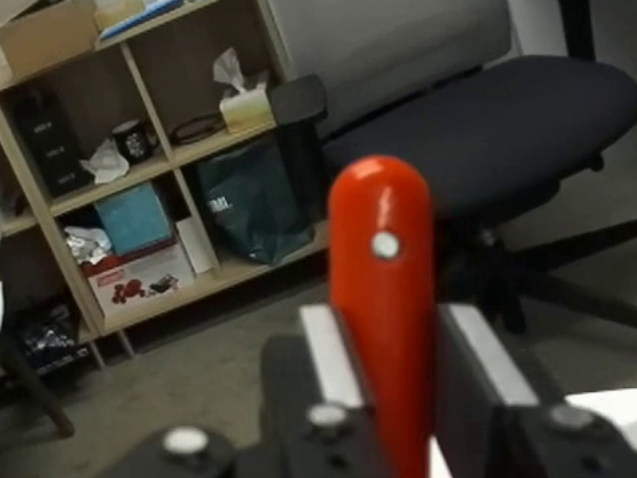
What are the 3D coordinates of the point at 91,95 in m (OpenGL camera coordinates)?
(-0.667, 0.421, -2.833)

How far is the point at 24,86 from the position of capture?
272.4cm

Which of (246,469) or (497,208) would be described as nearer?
(246,469)

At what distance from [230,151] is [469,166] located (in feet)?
3.352

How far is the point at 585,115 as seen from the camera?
1956 mm

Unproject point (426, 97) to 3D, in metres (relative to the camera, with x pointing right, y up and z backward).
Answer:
(0.241, 0.325, -2.310)

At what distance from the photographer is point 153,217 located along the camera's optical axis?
9.285 feet

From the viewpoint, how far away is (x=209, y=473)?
0.113m

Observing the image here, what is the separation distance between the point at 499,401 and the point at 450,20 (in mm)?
2161

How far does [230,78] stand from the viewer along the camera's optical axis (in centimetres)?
277.7

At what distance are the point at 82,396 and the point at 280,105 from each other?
127.1 cm

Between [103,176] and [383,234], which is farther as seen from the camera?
[103,176]

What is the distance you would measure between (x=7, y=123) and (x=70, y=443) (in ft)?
2.893

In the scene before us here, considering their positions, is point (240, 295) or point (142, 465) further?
point (240, 295)

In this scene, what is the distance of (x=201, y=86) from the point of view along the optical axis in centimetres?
285.6

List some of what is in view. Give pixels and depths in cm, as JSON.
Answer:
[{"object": "spoon", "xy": [382, 248], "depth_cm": 15.8}]

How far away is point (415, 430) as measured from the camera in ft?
0.535

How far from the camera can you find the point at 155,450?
117 millimetres
